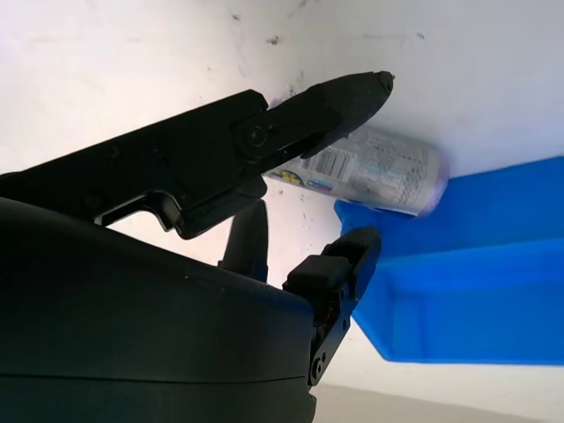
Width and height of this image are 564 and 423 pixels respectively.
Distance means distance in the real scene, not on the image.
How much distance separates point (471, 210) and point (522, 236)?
33 millimetres

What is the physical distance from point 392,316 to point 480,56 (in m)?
0.238

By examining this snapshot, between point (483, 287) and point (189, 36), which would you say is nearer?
point (189, 36)

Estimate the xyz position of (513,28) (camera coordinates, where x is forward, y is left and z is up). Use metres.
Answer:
(0.165, -0.108, 0.089)

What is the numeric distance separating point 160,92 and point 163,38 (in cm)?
4.0

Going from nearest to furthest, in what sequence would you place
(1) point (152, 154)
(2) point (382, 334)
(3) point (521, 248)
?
(1) point (152, 154) < (3) point (521, 248) < (2) point (382, 334)

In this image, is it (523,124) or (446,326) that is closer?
(523,124)

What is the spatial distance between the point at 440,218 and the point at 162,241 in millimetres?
279

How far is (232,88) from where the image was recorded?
0.745ft

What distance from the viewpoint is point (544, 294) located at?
0.287 meters

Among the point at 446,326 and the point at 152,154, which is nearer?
the point at 152,154

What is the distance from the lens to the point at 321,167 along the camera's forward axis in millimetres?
196

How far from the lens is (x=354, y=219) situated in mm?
236

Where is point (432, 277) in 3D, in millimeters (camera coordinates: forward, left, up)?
(320, -132, -60)

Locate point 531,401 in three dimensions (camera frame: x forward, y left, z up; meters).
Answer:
(0.468, -0.330, -0.257)

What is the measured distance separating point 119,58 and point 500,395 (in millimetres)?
597

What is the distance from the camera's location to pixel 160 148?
76 mm

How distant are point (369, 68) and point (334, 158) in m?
0.055

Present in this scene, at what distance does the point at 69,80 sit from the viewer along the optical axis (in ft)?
0.839

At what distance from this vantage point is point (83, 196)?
0.068 metres

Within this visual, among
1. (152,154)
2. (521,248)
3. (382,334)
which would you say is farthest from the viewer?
(382,334)

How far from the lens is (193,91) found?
0.237 metres

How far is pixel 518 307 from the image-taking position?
0.292m
